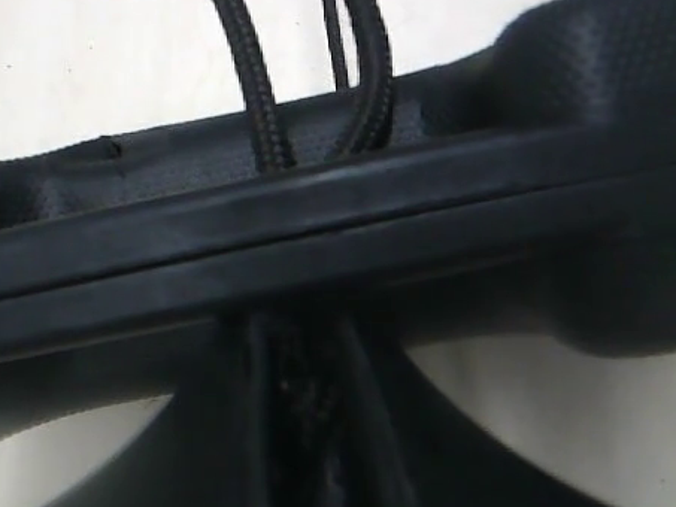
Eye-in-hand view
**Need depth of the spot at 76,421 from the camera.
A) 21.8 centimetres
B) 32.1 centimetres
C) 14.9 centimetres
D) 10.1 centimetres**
B

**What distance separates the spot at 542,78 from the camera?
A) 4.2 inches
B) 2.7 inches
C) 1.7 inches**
A

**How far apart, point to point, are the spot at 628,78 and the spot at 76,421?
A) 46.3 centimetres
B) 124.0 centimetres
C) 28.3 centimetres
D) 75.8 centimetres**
C

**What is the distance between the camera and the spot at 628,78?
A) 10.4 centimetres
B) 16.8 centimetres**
A

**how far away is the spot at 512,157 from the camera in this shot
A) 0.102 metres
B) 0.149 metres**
A

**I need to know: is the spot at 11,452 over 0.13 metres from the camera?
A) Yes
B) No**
A

